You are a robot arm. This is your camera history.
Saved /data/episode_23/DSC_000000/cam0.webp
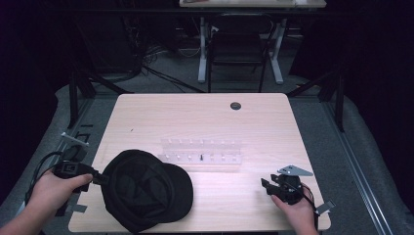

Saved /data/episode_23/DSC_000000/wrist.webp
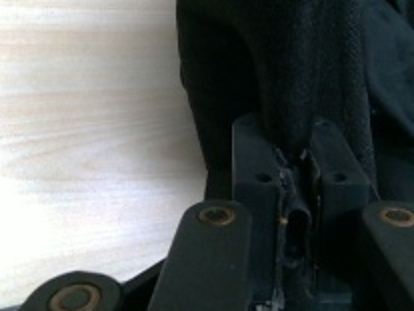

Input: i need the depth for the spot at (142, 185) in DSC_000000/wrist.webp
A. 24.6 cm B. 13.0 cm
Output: A. 24.6 cm
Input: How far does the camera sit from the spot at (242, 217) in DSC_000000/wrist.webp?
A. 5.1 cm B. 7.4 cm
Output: B. 7.4 cm
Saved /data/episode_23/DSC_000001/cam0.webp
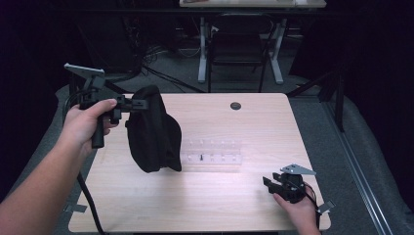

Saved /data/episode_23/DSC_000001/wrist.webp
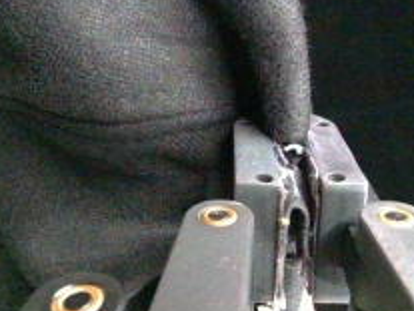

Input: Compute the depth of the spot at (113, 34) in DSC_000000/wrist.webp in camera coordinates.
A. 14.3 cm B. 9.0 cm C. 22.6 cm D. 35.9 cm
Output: C. 22.6 cm
